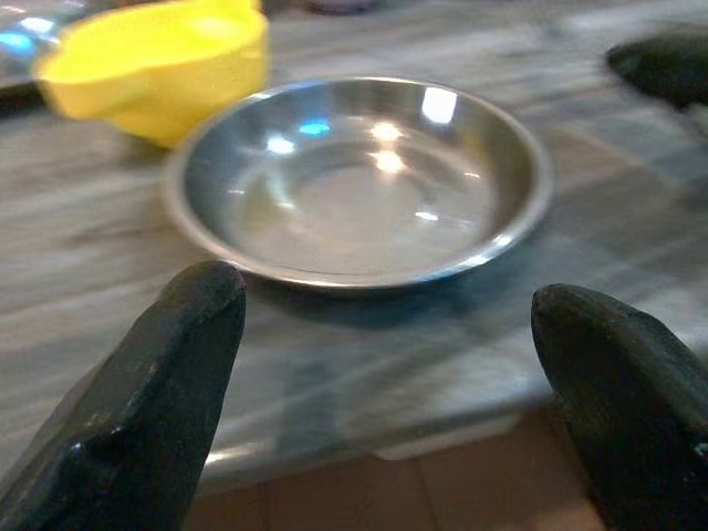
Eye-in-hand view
For this photo, is the spot at pixel 506,315 or the steel dish seen at 357,183 closer to the camera?
=> spot at pixel 506,315
What is the true 3D distance from the spot at pixel 435,289 to the steel dish seen at 357,183? Measure in m. Number only.
=> 0.075
Where along the depth axis is the spot at pixel 393,157, counting from the camera? Measure in m. Number only.
=> 0.232
What depth would a depth sensor at the camera report for the spot at pixel 76,196? Measure in m. Number only.
=> 0.226
Tell me if the spot at pixel 313,99 is farther away than the spot at pixel 571,252. Write 1 for yes and 0 for no.
=> 1
